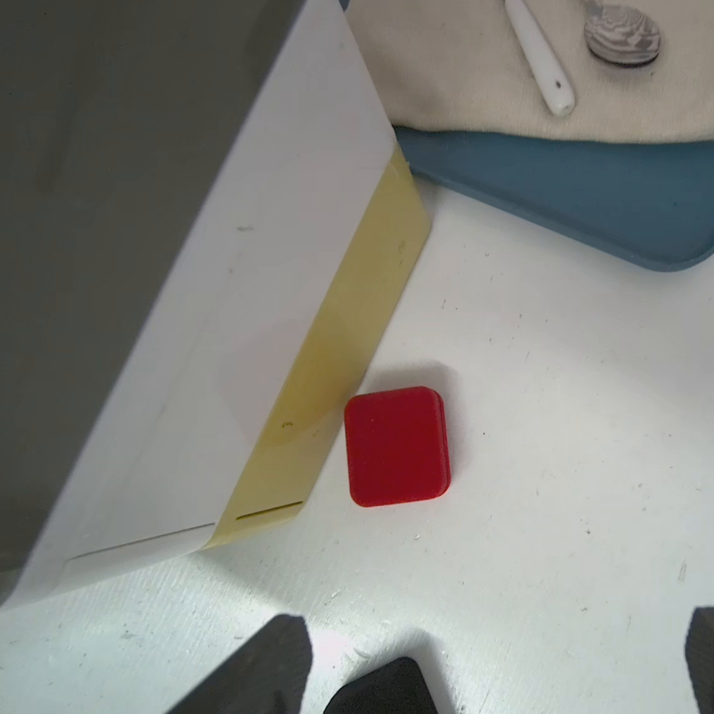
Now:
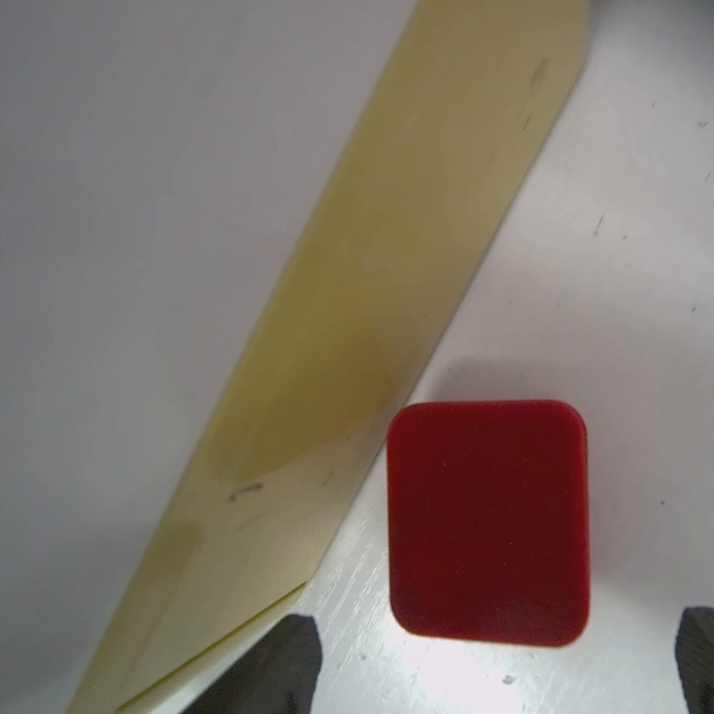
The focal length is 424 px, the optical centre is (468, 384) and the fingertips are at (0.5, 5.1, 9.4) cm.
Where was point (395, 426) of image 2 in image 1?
[348, 407]
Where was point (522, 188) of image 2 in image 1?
[404, 288]
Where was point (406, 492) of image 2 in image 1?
[352, 432]
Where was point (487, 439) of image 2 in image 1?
[388, 402]
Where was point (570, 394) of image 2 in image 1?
[432, 383]
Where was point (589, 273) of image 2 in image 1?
[440, 325]
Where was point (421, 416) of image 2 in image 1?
[360, 400]
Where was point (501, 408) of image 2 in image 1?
[393, 388]
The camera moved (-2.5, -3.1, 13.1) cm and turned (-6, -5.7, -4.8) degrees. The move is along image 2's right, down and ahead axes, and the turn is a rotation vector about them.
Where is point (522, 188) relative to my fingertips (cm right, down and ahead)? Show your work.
Match in image 1: (404, 288)
Lens distortion: small
Without the rotation = (404, 288) rotated by (6, 5.7, 4.8) degrees = (456, 238)
Shift in x = 456 - 522 = -66 px
Pixels from centre = 456 - 468 = -12 px
Depth = (focal length * move right - pixels from centre * move ahead) / shift = (424 * (-2.5) - (-12) * 13.1) / (-66) = (-1060 - (-157.2)) / (-66) = -902.8 / (-66) = 13.7 cm
Right of the camera ~ 1.7 cm
Down from the camera ~ -5.9 cm
Offset = (right, down, depth) - fingertips = (1.7, -5.9, 13.7) - (0.5, 5.1, 9.4) = (1.2, -11.0, 4.3) cm
Between the fingers? no
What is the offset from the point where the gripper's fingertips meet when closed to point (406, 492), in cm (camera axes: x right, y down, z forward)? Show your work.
Match in image 1: (352, 432)
Lens distortion: small
Without the rotation = (352, 432) rotated by (6, 5.7, 4.8) degrees = (395, 379)
Shift in y = 379 - 492 = -113 px
Pixels from centre = 379 - 384 = -5 px
Depth = (focal length * move down - pixels from centre * move ahead) / shift = (424 * (-3.1) - (-5) * 13.1) / (-113) = (-1314.4 - (-65.5)) / (-113) = -1248.9 / (-113) = 11.1 cm
Right of the camera ~ -1.6 cm
Down from the camera ~ 2.6 cm
Offset = (right, down, depth) - fingertips = (-1.6, 2.6, 11.1) - (0.5, 5.1, 9.4) = (-2.1, -2.5, 1.7) cm
Between the fingers? no
